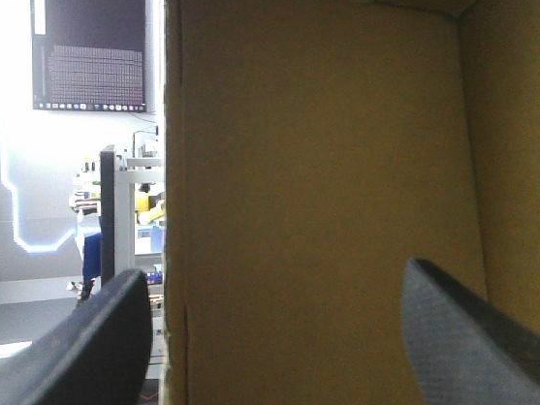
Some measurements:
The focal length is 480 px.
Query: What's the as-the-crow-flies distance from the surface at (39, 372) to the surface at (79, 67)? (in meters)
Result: 5.04
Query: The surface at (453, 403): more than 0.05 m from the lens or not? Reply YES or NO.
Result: YES
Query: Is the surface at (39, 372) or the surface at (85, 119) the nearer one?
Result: surface at (39, 372)
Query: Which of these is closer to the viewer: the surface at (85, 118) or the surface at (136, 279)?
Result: surface at (136, 279)
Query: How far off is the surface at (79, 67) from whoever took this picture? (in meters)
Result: 4.59
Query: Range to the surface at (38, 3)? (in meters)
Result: 4.37
